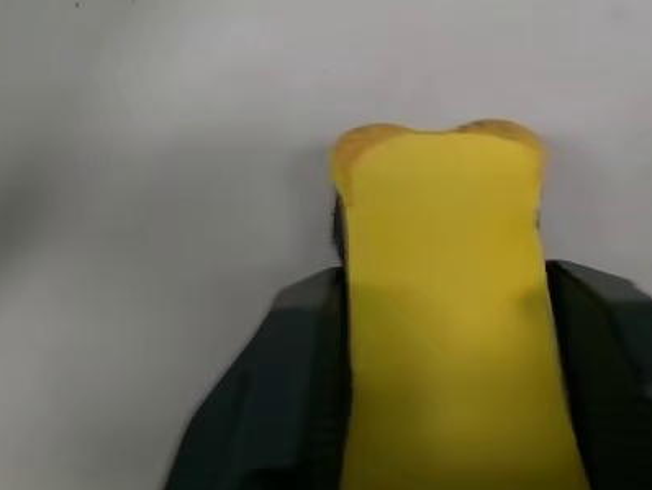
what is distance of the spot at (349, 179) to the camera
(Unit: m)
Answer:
0.102 m.
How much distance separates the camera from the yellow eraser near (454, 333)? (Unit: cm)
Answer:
8.8 cm.
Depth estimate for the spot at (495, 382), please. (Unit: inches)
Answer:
3.3 in.
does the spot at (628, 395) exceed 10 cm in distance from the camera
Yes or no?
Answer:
No.
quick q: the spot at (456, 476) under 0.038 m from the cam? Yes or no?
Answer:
No.
